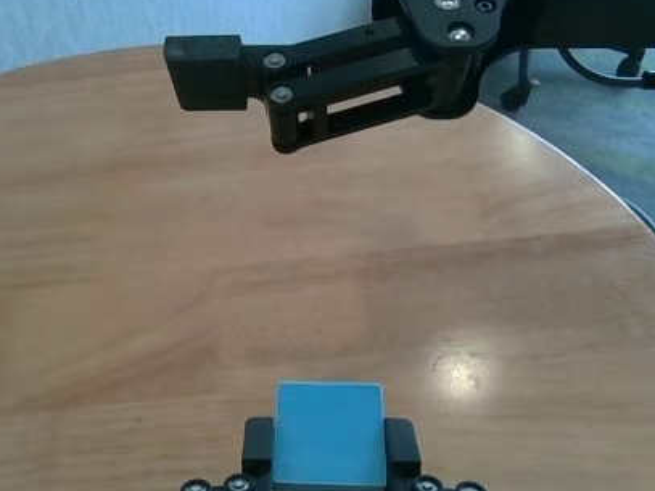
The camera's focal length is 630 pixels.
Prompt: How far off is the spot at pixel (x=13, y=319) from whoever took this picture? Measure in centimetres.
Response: 31.2 cm

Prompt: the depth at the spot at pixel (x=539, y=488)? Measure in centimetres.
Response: 25.5 cm

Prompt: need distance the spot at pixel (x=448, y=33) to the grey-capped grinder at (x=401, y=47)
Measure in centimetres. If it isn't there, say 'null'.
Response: null

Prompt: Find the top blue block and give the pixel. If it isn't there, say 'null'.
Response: (x=327, y=451)

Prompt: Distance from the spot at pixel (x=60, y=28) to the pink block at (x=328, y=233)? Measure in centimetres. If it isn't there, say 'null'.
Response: null

